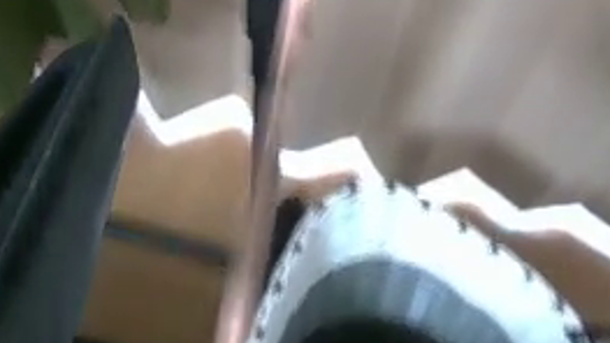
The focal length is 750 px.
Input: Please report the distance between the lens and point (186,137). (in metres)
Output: 1.129 metres.
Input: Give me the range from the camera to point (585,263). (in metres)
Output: 1.171 metres.
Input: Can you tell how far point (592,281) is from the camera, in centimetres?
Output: 116.4 centimetres.
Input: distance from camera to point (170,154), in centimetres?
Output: 112.6 centimetres.
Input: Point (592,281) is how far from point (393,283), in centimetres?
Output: 45.8 centimetres.
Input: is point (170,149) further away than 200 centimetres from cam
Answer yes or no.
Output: No.
